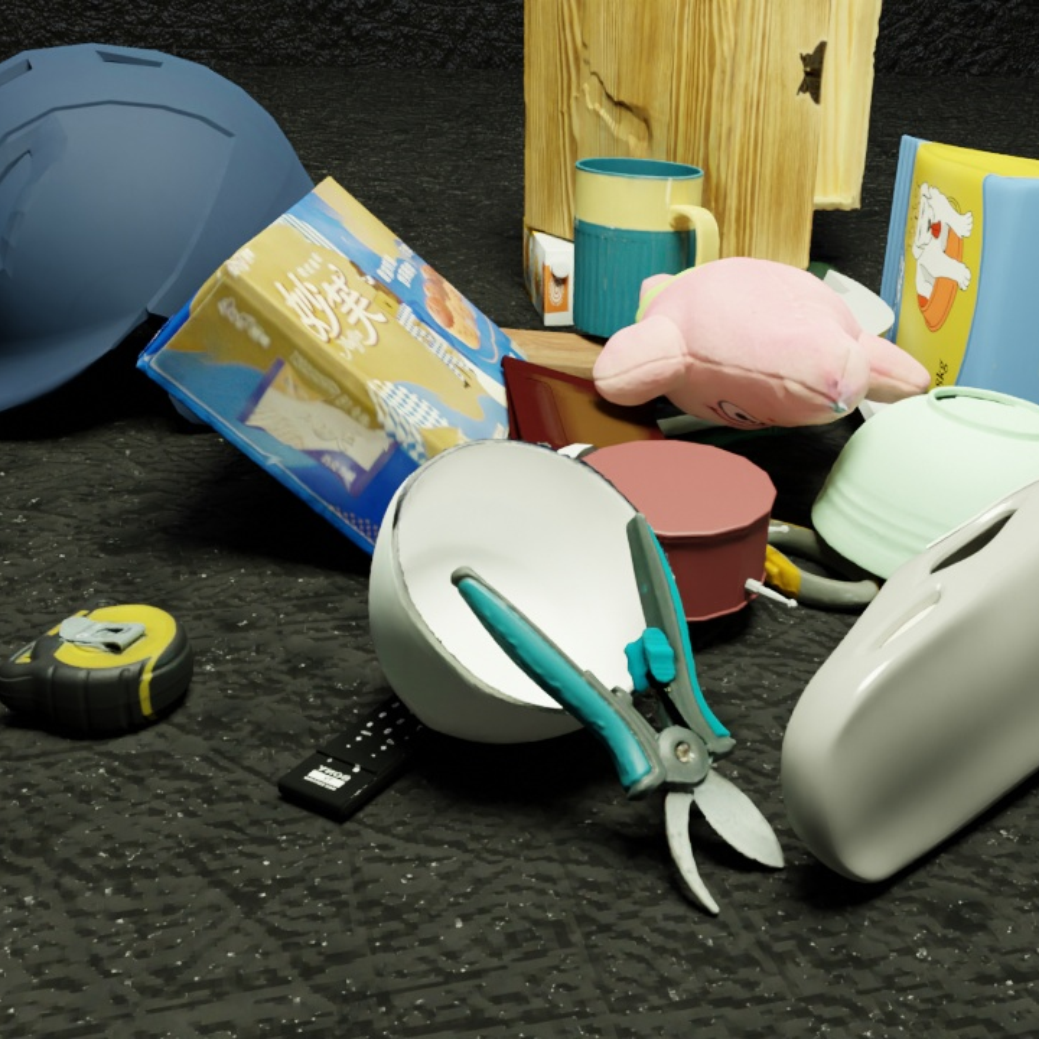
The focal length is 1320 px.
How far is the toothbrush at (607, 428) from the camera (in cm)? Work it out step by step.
Edges: (511, 434), (730, 428)
Real span parallel to the image plane ≈ 13.1 cm
Span in the image = √((730 - 511)² + (434 - 428)²) = 219 px
Distance from the camera = focal length · real span / span in the image = 1320 · 13.1 / 219 = 79.0 cm
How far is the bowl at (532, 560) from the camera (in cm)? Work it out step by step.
Edges: (502, 438), (502, 744)
Real span parallel to the image plane ≈ 11.6 cm
Span in the image = 744 - 438 = 306 px
Distance from the camera = focal length · real span / span in the image = 1320 · 11.6 / 306 = 50.0 cm
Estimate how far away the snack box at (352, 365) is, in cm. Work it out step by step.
Edges: (270, 224), (507, 437)
Real span parallel to the image plane ≈ 16.4 cm
Span in the image = √((507 - 270)² + (437 - 224)²) = 319 px
Distance from the camera = focal length · real span / span in the image = 1320 · 16.4 / 319 = 67.9 cm
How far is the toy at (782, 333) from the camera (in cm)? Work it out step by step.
Edges: (618, 331), (926, 390)
Real span parallel to the image plane ≈ 16.9 cm
Span in the image = √((926 - 618)² + (390 - 331)²) = 314 px
Distance from the camera = focal length · real span / span in the image = 1320 · 16.9 / 314 = 71.0 cm
